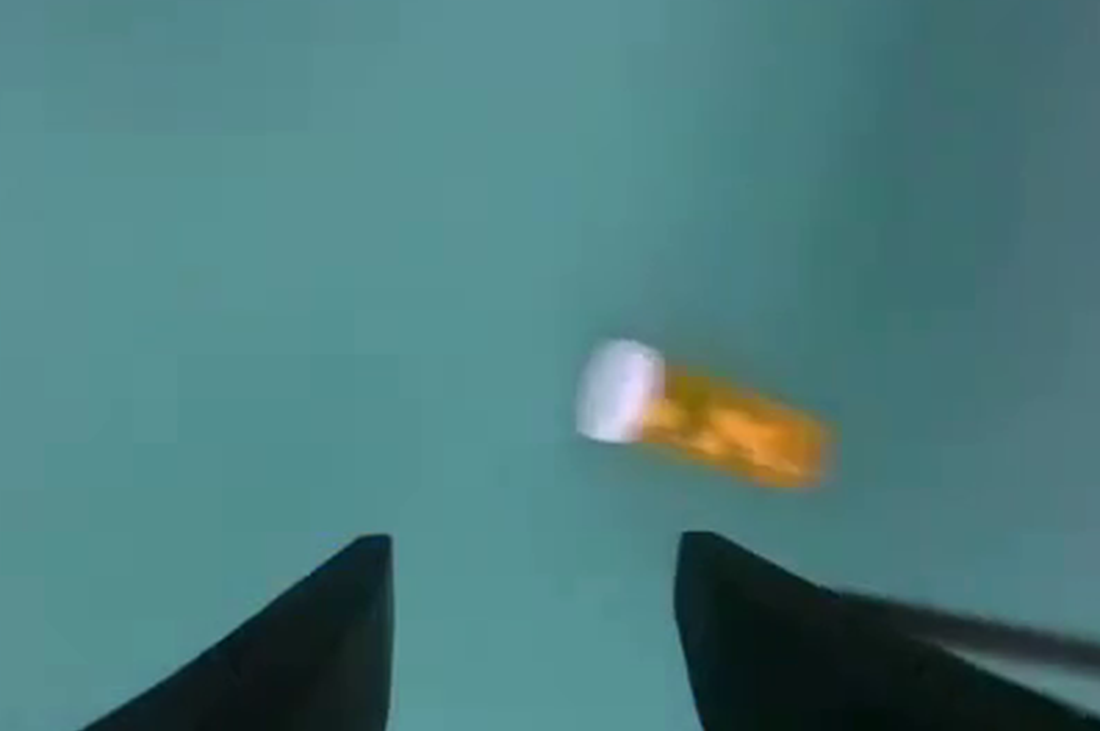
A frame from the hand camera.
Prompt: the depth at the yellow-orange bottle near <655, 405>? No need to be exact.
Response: Somewhere near 25 cm.

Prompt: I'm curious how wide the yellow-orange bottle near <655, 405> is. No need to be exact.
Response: 2 cm

